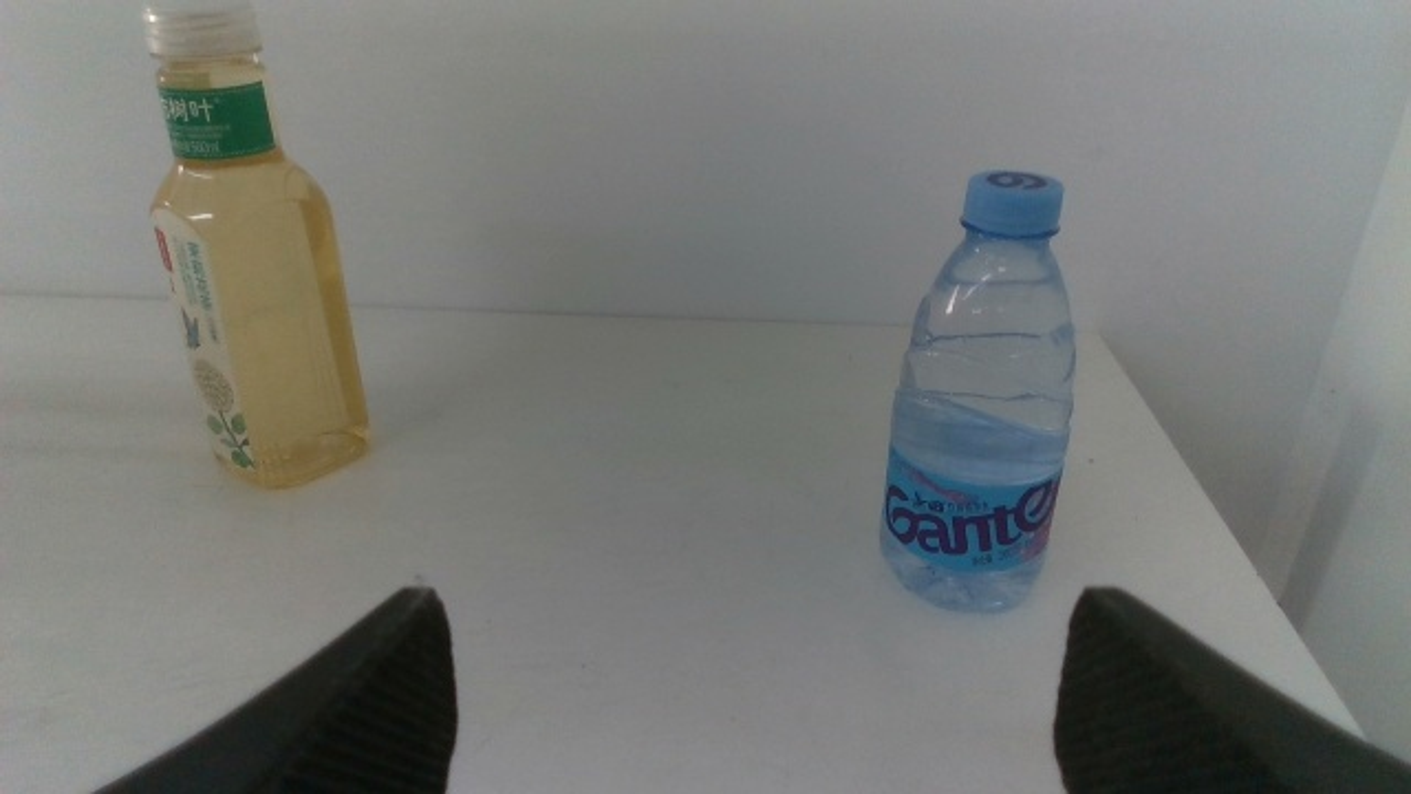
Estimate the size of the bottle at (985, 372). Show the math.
Physical size ≈ 16.3 cm
Edges: (961, 610), (1006, 173)
Size in pixels = √((1006 - 961)² + (610 - 173)²) = 439 px
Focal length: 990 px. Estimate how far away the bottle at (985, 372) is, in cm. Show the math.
Distance from the camera = focal length × physical size / size in pixels = 990 × 16.3 / 439 = 36.8 cm
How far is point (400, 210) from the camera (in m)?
0.62
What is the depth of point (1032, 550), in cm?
37.4
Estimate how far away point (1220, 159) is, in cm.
57.8
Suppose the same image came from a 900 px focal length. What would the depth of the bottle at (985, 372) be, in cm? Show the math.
Distance from the camera = focal length × physical size / size in pixels = 900 × 16.3 / 439 = 33.4 cm
